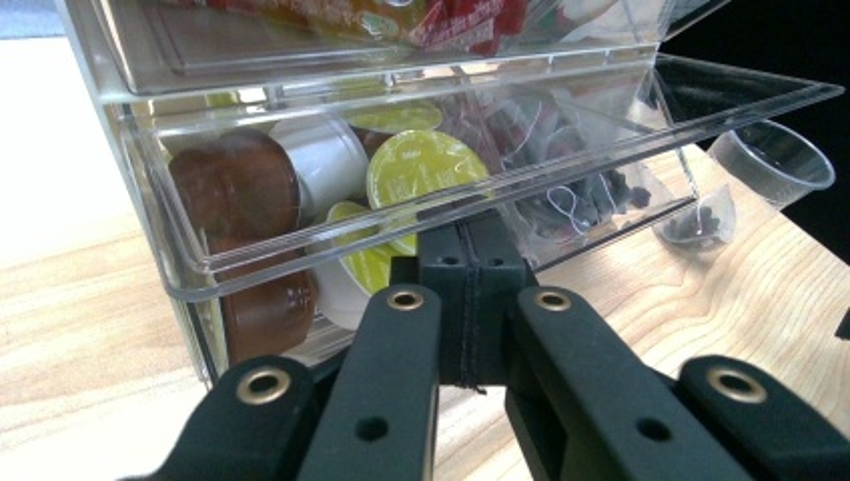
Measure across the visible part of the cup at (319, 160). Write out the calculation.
Real size ~ 2.8 cm
Opposite edges: (296, 171), (360, 143)
Apparent size = sqrt((360 - 296)**2 + (171 - 143)**2) = 70 px
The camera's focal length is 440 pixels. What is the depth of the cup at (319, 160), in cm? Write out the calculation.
Distance from the camera = focal length * real size / apparent size = 440 * 2.8 / 70 = 17.6 cm
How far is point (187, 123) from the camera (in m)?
0.159
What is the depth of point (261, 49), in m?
0.137
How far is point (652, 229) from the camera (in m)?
0.341
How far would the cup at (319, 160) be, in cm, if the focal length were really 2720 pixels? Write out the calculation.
Distance from the camera = focal length * real size / apparent size = 2720 * 2.8 / 70 = 108.8 cm
